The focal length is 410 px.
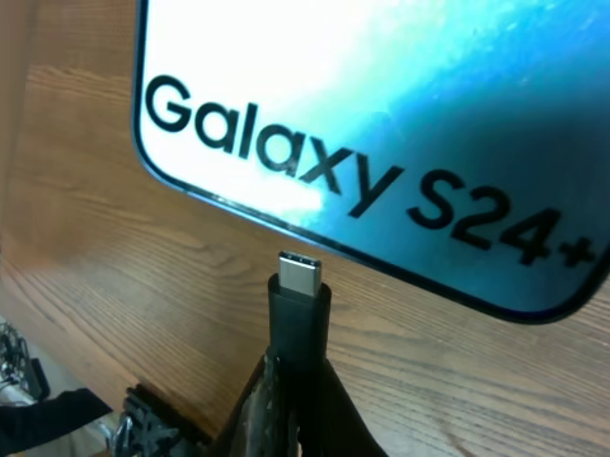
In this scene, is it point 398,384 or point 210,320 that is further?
point 210,320

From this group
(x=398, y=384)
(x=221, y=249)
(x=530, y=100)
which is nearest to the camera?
(x=530, y=100)

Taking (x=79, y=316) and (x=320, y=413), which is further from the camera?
(x=79, y=316)

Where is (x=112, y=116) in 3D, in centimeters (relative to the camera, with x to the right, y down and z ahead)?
(-26.3, -15.3, 56.0)

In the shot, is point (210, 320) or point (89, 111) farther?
point (89, 111)

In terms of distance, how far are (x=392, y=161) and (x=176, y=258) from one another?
478mm

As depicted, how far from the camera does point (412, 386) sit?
1.146 feet

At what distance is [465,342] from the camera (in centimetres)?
32.7

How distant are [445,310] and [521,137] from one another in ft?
1.05

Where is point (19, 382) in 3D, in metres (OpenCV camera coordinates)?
(-1.600, 0.867, 2.298)

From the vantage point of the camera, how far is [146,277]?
52.1cm

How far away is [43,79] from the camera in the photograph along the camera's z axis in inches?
25.60

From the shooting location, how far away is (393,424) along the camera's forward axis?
1.172ft

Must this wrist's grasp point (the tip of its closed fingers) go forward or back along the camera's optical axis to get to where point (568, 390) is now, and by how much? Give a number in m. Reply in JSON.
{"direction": "forward", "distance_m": 0.197}

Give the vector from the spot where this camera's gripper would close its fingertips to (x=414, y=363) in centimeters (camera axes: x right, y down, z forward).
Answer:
(9.3, 8.0, 25.3)

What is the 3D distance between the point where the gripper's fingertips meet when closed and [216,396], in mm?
411

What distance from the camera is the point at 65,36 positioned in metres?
0.62

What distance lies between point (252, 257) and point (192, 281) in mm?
93

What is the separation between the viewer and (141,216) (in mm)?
526

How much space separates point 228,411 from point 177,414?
7.7cm

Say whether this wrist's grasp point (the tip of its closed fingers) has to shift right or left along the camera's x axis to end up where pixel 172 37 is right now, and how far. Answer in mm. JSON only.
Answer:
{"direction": "left", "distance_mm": 18}

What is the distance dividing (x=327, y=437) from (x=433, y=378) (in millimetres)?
313

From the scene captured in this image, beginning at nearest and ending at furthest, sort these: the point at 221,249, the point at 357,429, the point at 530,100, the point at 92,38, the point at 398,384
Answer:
1. the point at 530,100
2. the point at 357,429
3. the point at 398,384
4. the point at 221,249
5. the point at 92,38

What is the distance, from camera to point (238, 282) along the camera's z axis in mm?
446

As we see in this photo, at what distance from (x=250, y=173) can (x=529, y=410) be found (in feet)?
1.10

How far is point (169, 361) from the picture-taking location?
1.643 ft

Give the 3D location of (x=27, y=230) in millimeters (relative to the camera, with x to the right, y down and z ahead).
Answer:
(-454, 3, 670)
